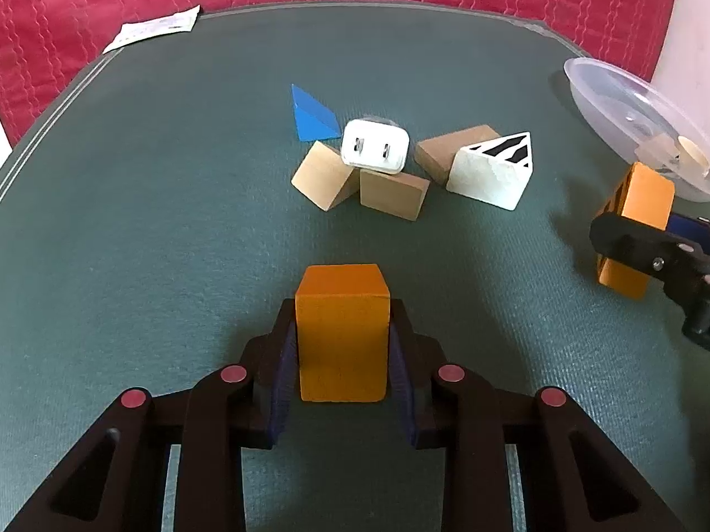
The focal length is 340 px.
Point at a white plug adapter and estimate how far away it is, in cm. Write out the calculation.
Location: (372, 146)
Endpoints: (343, 138), (407, 152)
Size in pixels = sqrt((407 - 343)**2 + (152 - 138)**2) = 66 px
Actual size ~ 3.0 cm
Depth = focal length * actual size / size in pixels = 340 * 3.0 / 66 = 15.5 cm
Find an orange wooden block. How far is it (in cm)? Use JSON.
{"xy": [342, 304], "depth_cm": 10.4}
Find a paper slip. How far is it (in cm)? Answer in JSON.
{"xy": [132, 33], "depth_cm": 39.7}
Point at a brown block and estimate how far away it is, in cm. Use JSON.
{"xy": [434, 153], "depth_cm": 18.4}
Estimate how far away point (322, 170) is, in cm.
17.4
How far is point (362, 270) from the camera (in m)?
0.126
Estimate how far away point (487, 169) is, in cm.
16.3
